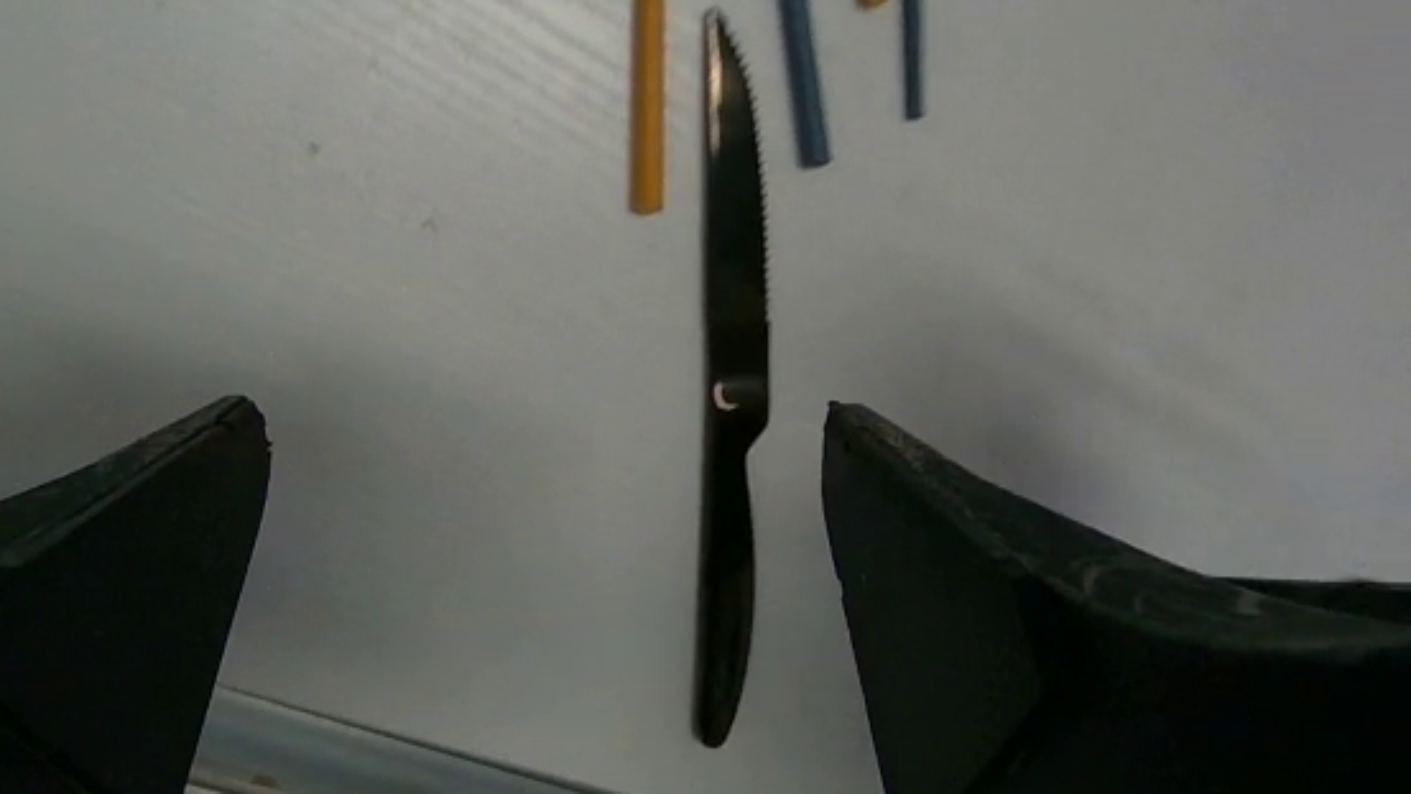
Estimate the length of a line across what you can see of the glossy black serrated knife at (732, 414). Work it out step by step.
Physical size ≈ 20.4 cm
Edges: (728, 734), (738, 55)
Size in pixels = √((738 - 728)² + (734 - 55)²) = 679 px
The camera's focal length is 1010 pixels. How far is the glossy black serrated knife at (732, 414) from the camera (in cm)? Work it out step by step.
Depth = focal length · physical size / size in pixels = 1010 · 20.4 / 679 = 30.3 cm
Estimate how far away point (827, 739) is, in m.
0.326
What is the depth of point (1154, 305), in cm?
33.5
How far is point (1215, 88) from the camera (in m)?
0.327
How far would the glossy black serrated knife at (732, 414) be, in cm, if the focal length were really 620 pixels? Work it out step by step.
Depth = focal length · physical size / size in pixels = 620 · 20.4 / 679 = 18.6 cm
